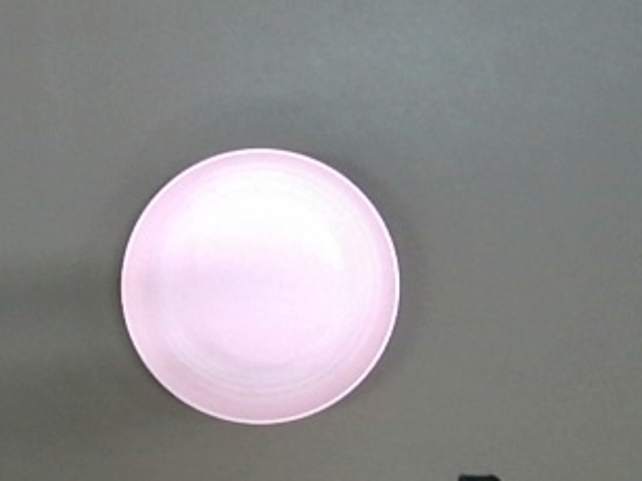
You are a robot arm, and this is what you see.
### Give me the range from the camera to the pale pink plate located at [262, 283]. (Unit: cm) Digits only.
59.3

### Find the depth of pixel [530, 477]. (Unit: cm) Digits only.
63.0

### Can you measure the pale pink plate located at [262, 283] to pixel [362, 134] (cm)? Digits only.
13.1

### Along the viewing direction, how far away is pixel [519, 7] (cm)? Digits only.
58.9

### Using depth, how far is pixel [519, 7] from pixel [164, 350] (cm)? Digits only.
35.8

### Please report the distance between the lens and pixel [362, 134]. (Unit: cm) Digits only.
59.1

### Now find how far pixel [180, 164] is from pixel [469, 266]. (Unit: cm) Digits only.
22.5

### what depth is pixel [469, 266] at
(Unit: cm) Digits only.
60.8

